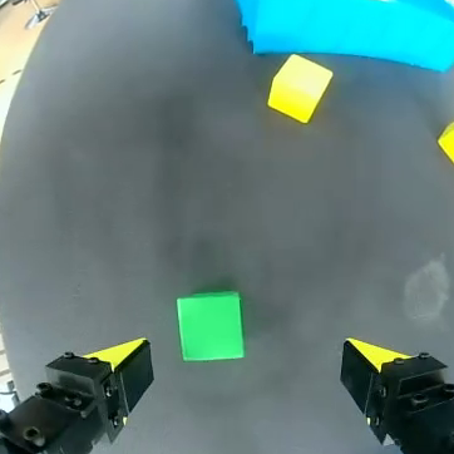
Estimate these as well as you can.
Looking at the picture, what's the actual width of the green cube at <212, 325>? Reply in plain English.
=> Width-wise, the green cube at <212, 325> comes in at 29 millimetres.
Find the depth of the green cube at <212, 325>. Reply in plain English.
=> The camera's distance to the green cube at <212, 325> comes out to 115 millimetres.
